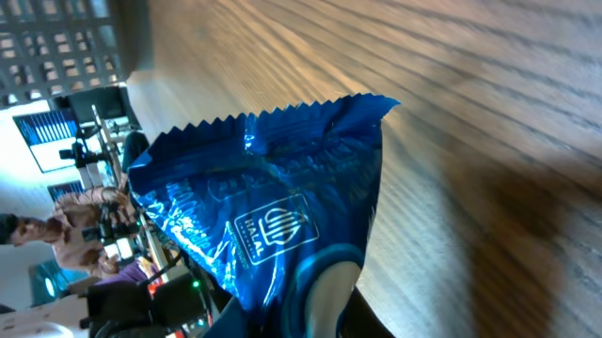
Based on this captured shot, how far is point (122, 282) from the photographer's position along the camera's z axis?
384 mm

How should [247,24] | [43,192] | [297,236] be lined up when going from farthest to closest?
[43,192], [247,24], [297,236]

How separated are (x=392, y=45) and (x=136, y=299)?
0.40 meters

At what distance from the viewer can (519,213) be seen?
0.304 ft

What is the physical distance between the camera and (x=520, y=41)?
81 millimetres

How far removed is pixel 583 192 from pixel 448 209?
0.04 metres

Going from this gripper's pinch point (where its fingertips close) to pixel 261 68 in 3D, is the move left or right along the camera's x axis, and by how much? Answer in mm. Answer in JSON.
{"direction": "left", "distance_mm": 24}

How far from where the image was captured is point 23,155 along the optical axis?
2.43 meters

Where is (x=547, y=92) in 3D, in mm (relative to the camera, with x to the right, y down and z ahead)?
(65, -20, 79)

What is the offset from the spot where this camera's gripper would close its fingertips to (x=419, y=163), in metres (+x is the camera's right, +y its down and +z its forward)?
(0.047, -0.036, 0.023)

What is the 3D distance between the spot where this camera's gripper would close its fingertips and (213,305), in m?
0.39

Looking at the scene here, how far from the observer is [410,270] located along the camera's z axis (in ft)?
0.45

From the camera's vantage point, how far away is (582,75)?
0.240 feet

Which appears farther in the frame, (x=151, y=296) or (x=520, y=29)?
(x=151, y=296)

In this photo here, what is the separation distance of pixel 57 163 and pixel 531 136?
10.570ft

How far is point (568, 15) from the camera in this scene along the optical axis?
0.238 feet

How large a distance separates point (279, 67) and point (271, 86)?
0.055 feet

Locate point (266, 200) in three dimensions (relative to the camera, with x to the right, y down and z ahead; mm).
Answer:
(-8, 8, 75)

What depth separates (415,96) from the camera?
111mm

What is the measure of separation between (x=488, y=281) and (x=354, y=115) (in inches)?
3.01

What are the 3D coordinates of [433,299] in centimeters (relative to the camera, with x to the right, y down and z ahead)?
(5.8, 5.7, 12.9)

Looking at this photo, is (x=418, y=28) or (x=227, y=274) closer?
(x=227, y=274)

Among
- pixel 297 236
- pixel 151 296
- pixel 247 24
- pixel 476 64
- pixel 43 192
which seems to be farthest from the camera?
pixel 43 192

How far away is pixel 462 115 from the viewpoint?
9.9 cm

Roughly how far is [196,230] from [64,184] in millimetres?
3212

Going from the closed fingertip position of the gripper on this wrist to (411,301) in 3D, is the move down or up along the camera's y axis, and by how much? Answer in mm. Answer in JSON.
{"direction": "down", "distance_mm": 27}

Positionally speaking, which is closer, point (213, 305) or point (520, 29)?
point (520, 29)
